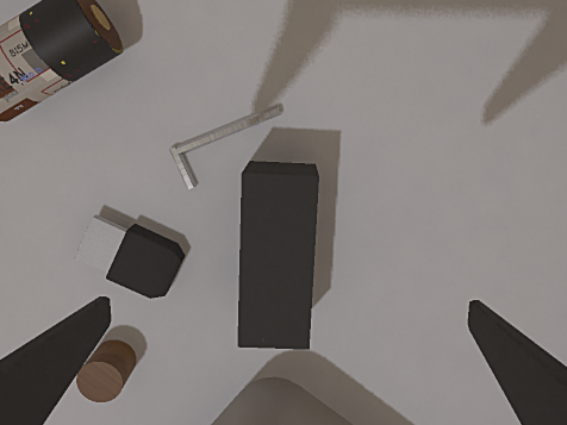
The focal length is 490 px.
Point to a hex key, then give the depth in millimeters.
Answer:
(215,137), 233 millimeters

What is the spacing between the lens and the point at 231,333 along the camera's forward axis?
0.263 m

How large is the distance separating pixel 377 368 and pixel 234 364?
0.255 ft

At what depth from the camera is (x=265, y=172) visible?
210 millimetres

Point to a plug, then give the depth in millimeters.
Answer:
(131, 256), 242 millimeters

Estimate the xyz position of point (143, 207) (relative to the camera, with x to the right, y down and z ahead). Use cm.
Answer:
(-7.0, -0.3, 24.7)

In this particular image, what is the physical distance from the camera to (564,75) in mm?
226

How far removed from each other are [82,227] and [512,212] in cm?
21.8

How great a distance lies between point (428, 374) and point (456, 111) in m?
0.143

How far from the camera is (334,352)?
265mm

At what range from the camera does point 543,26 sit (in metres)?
0.221

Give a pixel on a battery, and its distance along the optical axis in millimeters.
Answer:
(36, 54), 199 millimeters

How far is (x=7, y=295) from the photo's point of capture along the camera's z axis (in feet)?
0.855

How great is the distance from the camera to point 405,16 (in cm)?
22.1

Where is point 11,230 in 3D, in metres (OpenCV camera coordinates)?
(-0.136, 0.009, 0.252)

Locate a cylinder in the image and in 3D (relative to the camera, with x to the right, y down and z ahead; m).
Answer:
(106, 370), at (-0.086, 0.077, 0.246)

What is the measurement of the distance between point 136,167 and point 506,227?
0.623ft

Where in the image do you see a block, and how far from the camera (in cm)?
(276,254), 21.3 cm

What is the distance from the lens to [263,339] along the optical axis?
223 mm
